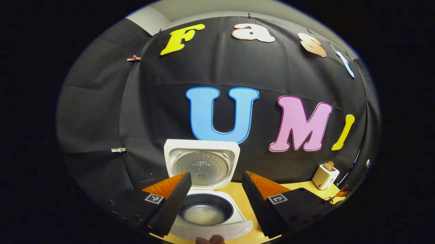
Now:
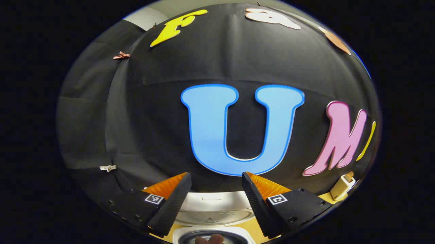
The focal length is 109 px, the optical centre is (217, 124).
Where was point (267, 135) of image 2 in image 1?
[237, 116]
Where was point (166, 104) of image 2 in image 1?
[175, 98]
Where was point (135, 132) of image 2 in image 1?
[146, 120]
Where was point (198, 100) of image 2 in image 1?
[196, 96]
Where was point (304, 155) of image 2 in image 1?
[266, 132]
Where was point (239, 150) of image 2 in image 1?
[220, 126]
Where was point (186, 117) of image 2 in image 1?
[189, 107]
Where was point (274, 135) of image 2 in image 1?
[241, 117]
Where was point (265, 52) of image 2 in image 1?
[238, 66]
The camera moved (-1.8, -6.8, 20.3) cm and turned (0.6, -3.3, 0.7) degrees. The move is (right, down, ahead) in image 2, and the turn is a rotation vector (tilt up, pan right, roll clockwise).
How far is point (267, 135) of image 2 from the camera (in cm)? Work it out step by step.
Match in image 1: (237, 116)
Lens distortion: too large to triangulate
Estimated depth ≈ 26.5 cm
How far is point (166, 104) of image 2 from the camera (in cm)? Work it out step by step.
Match in image 1: (175, 98)
Lens distortion: too large to triangulate
Estimated depth ≈ 34.3 cm
